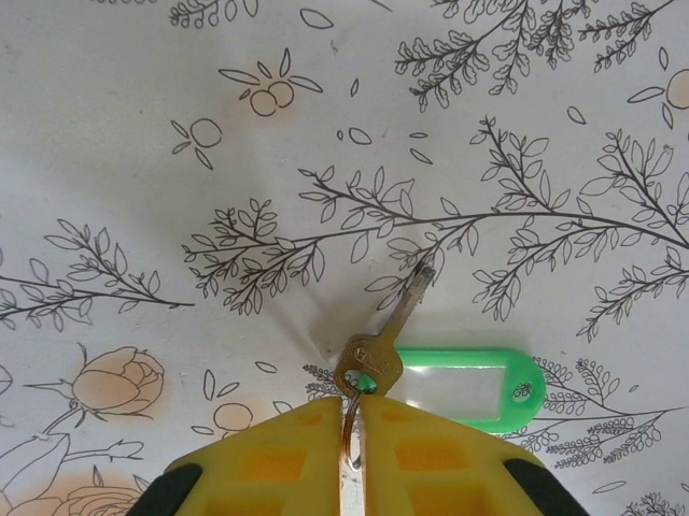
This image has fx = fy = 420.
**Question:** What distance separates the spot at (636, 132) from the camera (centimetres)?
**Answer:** Relative to the camera, the spot at (636, 132) sits at a depth of 9.8 centimetres.

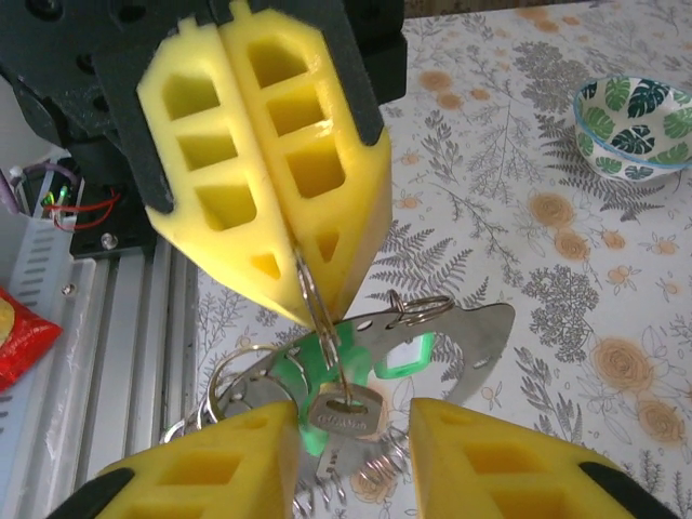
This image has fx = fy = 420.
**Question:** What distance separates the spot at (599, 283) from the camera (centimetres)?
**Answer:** Relative to the camera, the spot at (599, 283) sits at a depth of 34.4 centimetres.

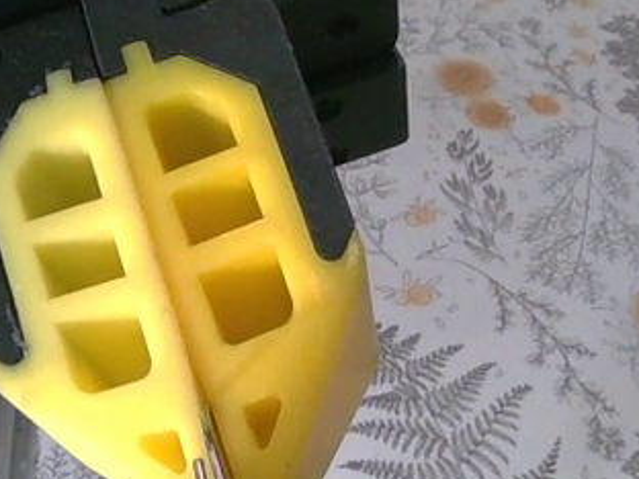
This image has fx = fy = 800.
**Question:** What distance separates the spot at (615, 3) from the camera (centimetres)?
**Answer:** Relative to the camera, the spot at (615, 3) sits at a depth of 62.1 centimetres.

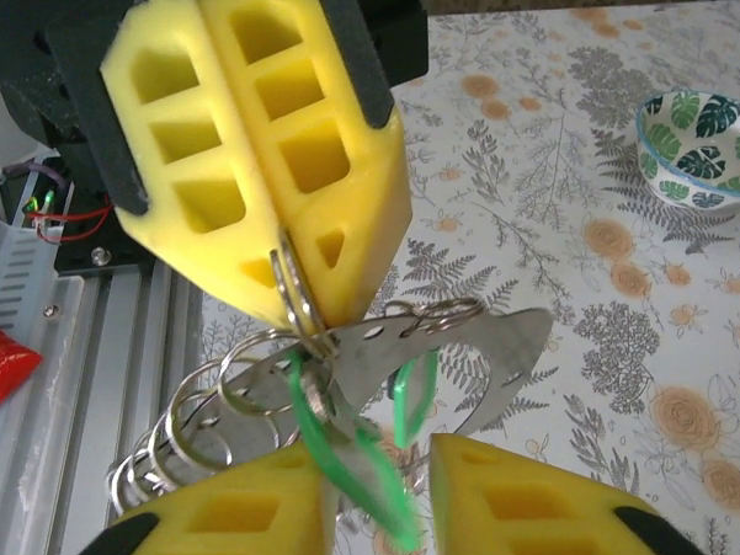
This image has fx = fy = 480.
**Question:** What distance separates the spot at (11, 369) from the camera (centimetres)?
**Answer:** Relative to the camera, the spot at (11, 369) sits at a depth of 30.4 centimetres.

